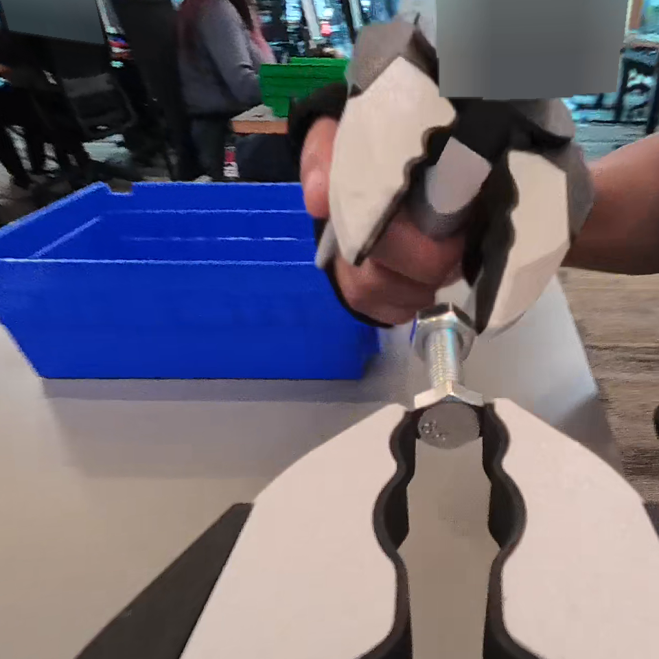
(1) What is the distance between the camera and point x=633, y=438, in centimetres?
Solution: 139.8 centimetres.
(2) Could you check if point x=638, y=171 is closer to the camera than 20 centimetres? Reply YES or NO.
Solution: NO.
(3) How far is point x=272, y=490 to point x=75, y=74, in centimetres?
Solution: 394.4 centimetres.
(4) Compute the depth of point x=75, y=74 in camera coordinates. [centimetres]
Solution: 363.6 centimetres.
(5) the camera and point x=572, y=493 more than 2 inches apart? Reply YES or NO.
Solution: YES.
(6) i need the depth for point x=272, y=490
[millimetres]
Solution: 98 millimetres.
